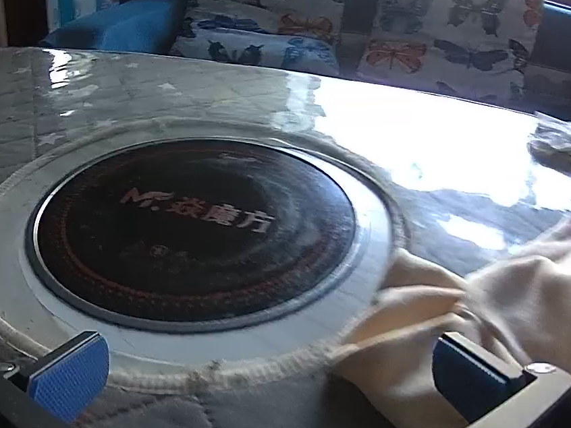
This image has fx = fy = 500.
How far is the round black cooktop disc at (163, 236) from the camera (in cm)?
33.5
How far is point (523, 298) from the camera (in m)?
0.234
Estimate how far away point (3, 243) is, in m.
0.300
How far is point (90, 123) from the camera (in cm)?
46.4
